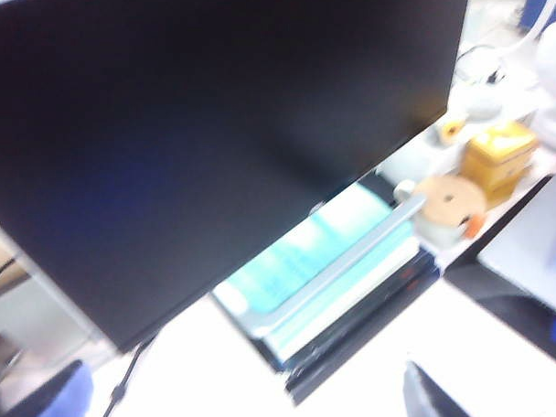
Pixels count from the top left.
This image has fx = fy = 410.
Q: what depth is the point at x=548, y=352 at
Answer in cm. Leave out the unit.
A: 52.9
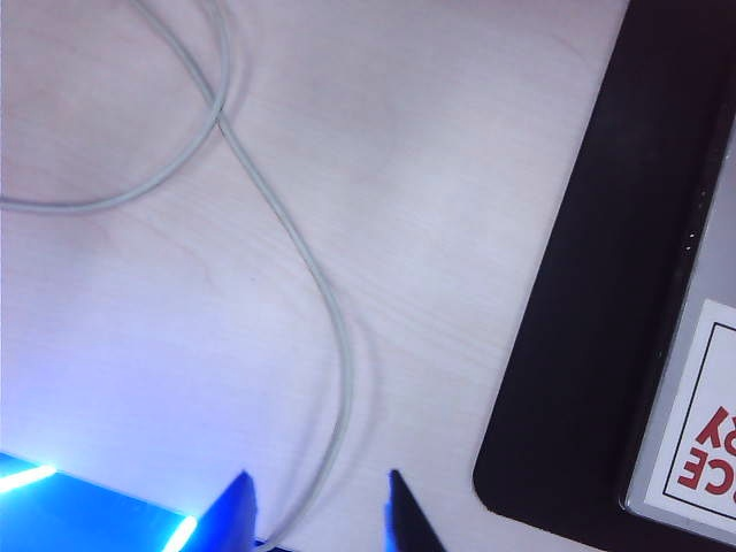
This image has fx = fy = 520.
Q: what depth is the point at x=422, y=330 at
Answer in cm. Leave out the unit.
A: 24.3
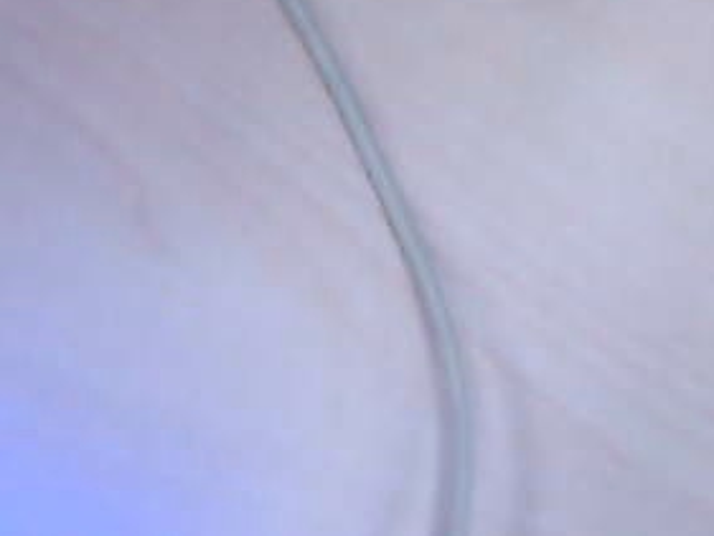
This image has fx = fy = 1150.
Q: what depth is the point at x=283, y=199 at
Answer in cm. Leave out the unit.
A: 22.2
